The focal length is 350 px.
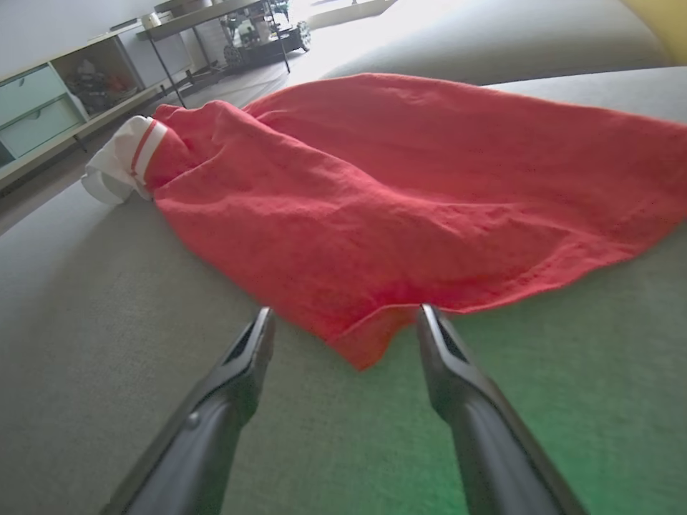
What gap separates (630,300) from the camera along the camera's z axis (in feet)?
0.453

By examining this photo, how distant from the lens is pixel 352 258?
161 millimetres

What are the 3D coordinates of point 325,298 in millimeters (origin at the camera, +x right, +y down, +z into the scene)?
(-8, 19, 160)

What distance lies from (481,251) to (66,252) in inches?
13.24

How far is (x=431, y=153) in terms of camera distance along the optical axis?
22.2 cm

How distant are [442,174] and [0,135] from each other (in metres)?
2.304

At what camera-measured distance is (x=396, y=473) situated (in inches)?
4.71

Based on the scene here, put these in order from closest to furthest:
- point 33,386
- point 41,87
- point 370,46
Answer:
point 33,386, point 370,46, point 41,87

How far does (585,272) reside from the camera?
14.7 centimetres

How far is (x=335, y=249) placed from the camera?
0.164m

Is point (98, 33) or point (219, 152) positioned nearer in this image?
point (219, 152)

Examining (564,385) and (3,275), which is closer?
(564,385)

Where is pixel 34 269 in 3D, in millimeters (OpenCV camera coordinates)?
(-267, 10, 296)

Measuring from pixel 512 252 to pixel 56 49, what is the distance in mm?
3073

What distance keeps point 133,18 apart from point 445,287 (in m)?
3.498

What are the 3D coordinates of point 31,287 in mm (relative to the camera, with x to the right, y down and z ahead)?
(-253, 24, 276)

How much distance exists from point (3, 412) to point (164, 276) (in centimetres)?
12.3

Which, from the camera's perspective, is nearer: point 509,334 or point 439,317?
point 439,317

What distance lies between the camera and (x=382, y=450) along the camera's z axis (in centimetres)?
12.5

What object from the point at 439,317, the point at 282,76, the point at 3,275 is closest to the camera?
the point at 439,317

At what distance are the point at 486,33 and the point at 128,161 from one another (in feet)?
1.858

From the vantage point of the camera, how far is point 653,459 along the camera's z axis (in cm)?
10.2

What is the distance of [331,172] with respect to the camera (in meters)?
0.196
